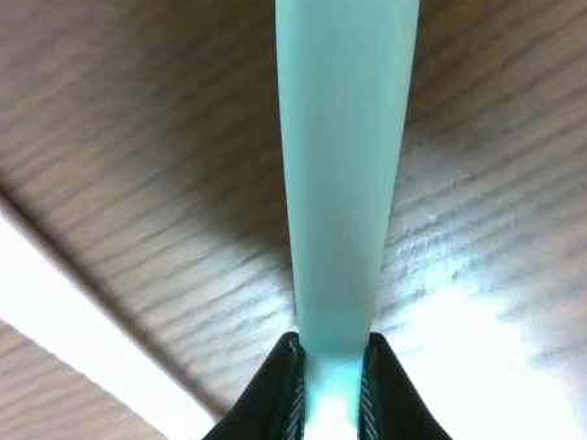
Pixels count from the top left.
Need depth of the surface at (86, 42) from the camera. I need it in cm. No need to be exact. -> Looks like 8 centimeters.
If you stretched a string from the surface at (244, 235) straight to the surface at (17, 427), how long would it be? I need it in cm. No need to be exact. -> It's about 11 centimeters.
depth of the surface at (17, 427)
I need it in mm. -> The surface at (17, 427) sits about 142 millimeters away.
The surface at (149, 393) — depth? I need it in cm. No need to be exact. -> About 12 centimeters from the camera.
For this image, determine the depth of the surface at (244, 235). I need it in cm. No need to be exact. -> Roughly 10 centimeters.
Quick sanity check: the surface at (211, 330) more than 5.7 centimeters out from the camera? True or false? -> True
